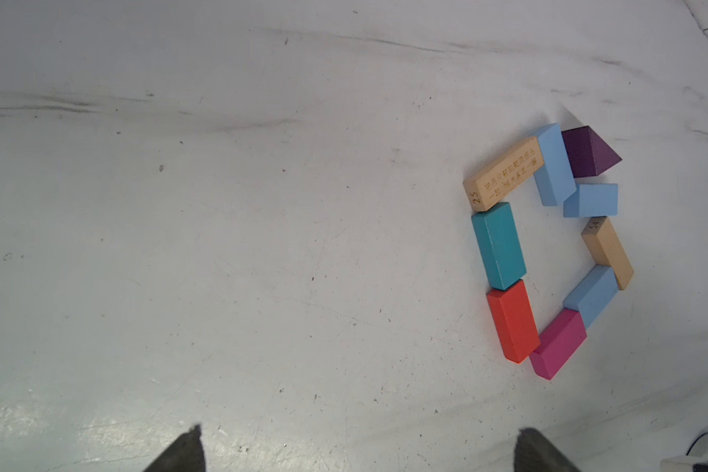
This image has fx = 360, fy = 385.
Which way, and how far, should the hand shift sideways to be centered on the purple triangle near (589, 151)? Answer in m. My estimate is 0.209 m to the right.
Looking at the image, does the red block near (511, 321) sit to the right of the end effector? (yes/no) yes
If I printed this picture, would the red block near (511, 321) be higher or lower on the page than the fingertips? The red block near (511, 321) is higher in the picture.
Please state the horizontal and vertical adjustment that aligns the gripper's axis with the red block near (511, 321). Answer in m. It's 0.138 m to the right and 0.103 m down in the gripper's frame.
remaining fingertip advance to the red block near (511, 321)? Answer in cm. Approximately 17.4 cm.
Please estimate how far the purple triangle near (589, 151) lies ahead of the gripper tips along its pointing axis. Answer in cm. 24.4 cm or so.
